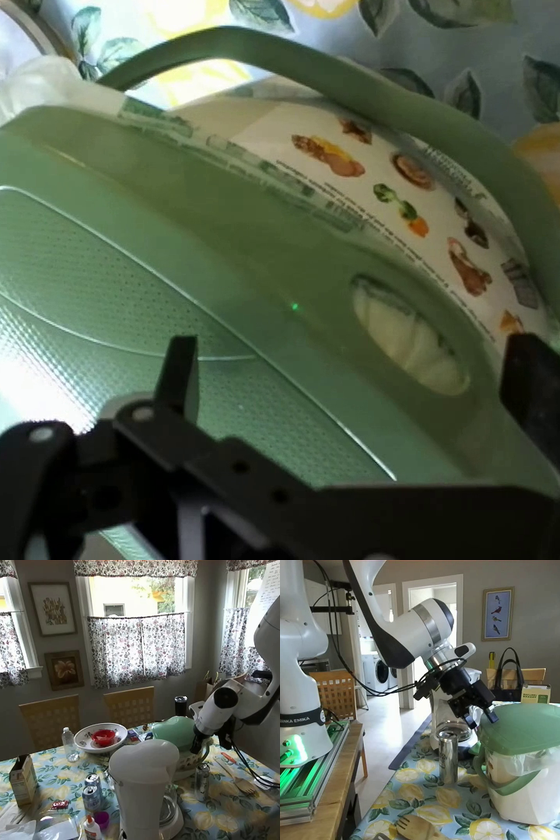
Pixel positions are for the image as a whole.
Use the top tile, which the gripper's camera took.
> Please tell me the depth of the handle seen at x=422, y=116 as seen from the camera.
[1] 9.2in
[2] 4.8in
1
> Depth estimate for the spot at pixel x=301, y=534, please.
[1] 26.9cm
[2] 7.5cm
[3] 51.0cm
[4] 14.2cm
2
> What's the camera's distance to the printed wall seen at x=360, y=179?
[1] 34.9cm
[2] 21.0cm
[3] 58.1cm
2
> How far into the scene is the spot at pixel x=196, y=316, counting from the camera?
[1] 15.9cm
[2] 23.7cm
1
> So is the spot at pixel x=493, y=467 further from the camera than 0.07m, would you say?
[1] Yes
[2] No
1
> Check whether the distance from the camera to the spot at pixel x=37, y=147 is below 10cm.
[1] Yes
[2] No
2
